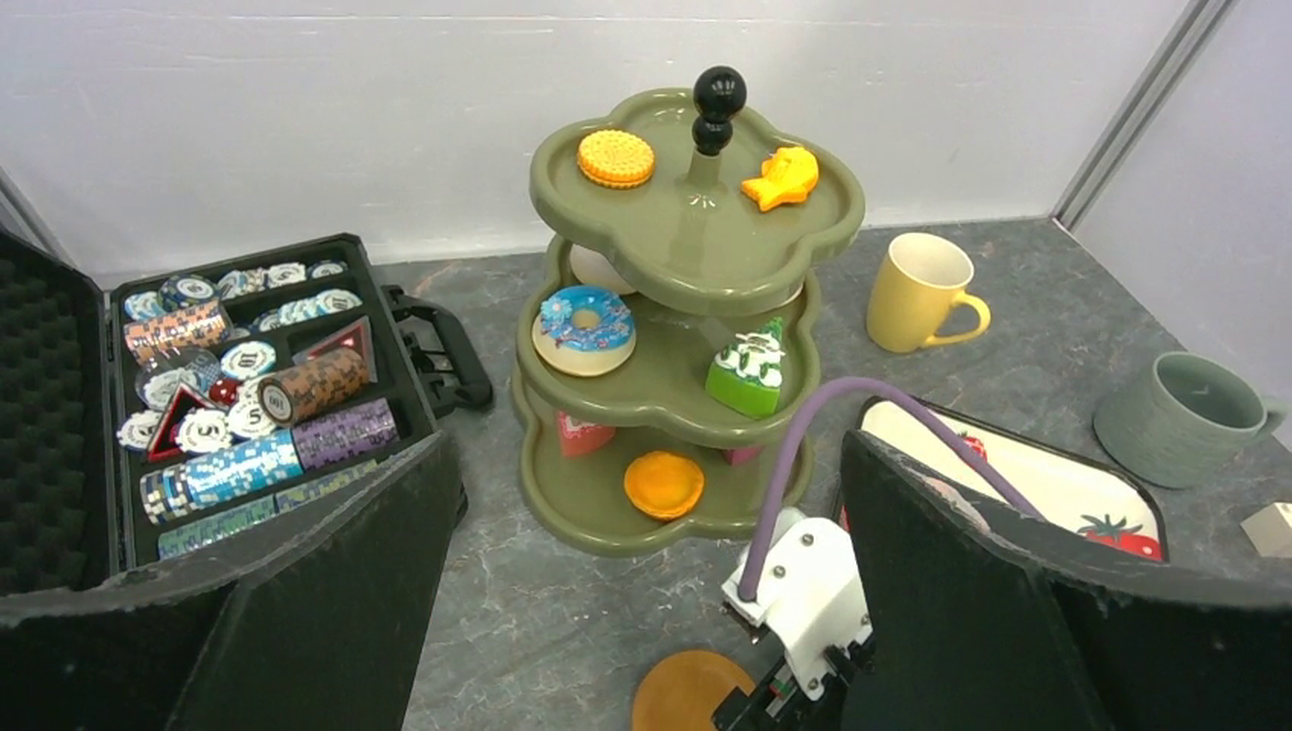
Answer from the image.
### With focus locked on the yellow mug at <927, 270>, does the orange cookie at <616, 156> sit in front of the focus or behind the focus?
in front of the focus

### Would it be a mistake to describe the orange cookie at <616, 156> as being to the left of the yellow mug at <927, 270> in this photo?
no

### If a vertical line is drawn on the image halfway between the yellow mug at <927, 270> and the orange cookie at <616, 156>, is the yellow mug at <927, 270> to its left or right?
right

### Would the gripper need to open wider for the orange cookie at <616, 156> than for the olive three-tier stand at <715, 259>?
no

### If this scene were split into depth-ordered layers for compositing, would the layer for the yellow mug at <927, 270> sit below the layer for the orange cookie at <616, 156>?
yes

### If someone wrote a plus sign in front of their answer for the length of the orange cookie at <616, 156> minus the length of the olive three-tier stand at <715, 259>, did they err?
yes

